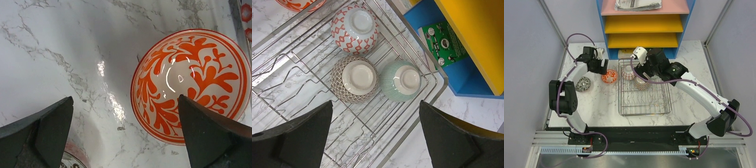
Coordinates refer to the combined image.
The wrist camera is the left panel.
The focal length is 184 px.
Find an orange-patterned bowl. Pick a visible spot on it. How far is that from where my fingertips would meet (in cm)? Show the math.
Where the fingertips would meet: at (125, 100), depth ≈ 14.9 cm
Orange-patterned bowl: at (190, 85), depth ≈ 21.6 cm
Ahead = object depth - fingertip depth = 21.6 - 14.9 = 6.7 cm
Right of the fingertips ≈ 7.7 cm
Down from the fingertips ≈ -0.9 cm
Straight-line distance = √(ahead² + right² + down²) = √(6.7² + 7.7² + (-0.9)²) = 10.2 cm
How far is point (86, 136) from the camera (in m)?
0.244
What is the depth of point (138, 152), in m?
0.254
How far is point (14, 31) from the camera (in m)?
0.206
